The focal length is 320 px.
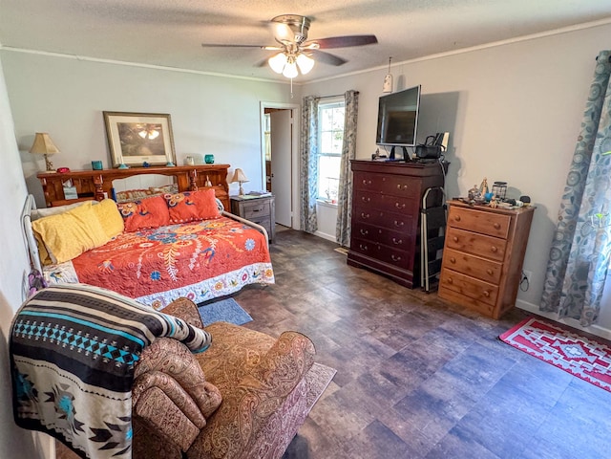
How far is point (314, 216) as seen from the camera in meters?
5.21

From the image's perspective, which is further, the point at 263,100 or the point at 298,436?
the point at 263,100

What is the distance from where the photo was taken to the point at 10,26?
2.45 meters

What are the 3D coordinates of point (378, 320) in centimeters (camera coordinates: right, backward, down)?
(65, -283, 81)

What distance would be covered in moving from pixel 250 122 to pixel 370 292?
303 centimetres

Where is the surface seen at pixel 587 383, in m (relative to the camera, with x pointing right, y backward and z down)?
(1.86, -2.11, 1.01)

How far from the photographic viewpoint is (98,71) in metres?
3.54

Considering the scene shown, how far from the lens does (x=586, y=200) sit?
8.06 feet

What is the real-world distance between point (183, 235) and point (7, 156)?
1.45 m

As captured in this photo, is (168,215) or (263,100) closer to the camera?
(168,215)

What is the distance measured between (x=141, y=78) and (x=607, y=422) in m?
5.06

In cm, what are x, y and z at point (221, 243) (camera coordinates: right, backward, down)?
(-80, -307, 13)

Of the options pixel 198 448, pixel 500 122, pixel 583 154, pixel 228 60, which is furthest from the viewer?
pixel 228 60

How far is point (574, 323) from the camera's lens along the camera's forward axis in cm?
273

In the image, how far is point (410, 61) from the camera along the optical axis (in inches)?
140

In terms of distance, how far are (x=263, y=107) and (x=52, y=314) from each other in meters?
4.45

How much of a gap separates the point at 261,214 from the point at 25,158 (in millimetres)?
2674

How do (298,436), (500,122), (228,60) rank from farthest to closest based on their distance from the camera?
(228,60) → (500,122) → (298,436)

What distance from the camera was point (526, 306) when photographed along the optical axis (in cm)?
302

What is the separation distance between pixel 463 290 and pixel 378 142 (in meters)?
1.87

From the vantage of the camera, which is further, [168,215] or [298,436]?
[168,215]

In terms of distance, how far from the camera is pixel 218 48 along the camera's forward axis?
3.03 metres

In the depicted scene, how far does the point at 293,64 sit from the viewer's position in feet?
7.76
